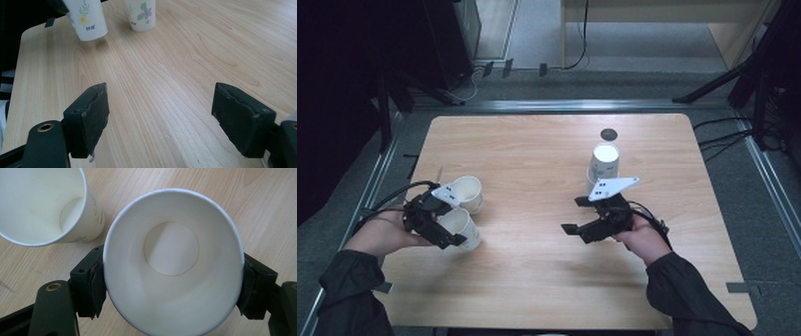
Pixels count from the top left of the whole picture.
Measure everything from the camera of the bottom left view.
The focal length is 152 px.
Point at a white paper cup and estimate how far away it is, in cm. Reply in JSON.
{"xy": [173, 262], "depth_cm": 13.1}
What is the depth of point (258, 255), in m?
0.18
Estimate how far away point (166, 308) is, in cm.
9.3
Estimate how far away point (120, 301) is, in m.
0.08
